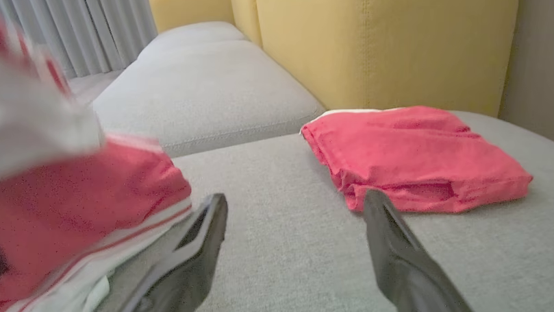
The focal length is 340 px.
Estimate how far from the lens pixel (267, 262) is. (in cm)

About 23.7 cm.

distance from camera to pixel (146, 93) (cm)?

About 80.0 cm.

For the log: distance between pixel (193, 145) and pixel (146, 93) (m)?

About 0.271 m.

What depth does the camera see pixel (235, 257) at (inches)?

About 9.6 in.

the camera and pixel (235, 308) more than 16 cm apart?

Yes.

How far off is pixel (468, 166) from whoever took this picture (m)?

About 0.276 m.

